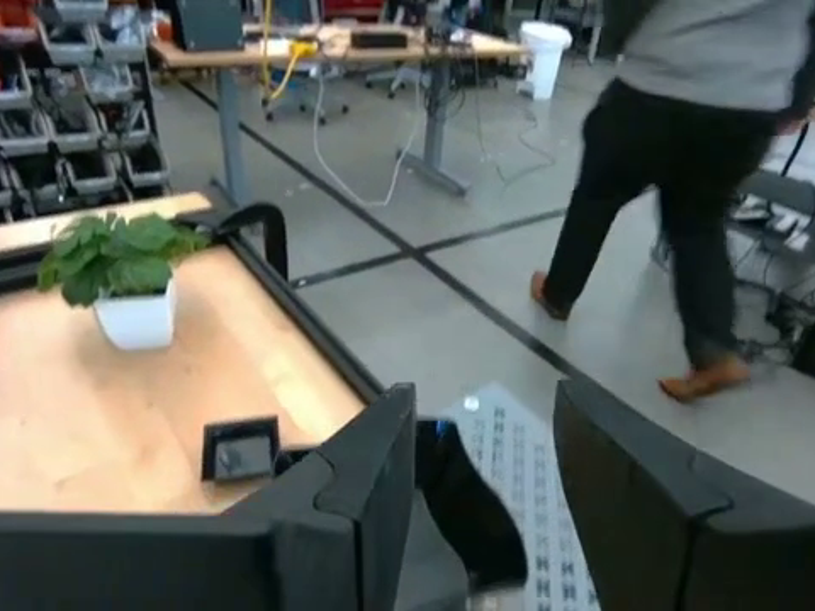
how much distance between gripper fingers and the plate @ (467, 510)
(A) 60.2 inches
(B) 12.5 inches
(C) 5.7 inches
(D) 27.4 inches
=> C
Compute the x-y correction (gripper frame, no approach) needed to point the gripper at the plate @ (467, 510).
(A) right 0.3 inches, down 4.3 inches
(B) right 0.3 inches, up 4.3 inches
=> A
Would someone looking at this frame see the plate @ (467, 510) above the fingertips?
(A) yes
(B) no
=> B
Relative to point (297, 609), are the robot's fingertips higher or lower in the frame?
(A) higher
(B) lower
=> A
